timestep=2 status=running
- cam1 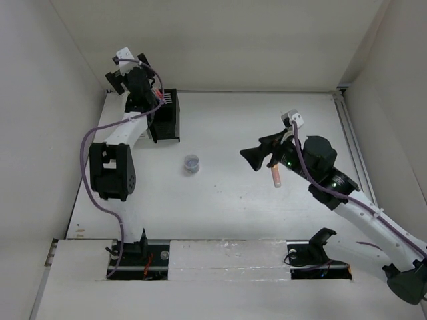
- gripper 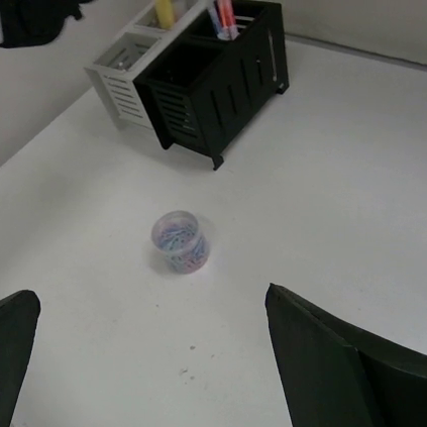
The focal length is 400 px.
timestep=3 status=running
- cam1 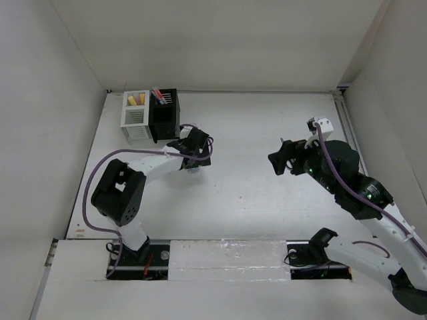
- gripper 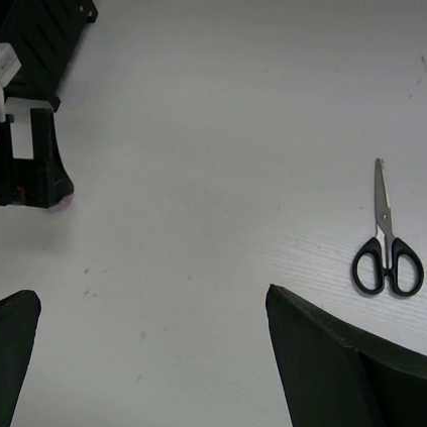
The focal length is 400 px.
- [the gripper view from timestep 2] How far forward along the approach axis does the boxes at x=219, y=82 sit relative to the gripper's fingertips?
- 38.8 cm
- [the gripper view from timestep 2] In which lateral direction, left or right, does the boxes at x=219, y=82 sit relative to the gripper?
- Right
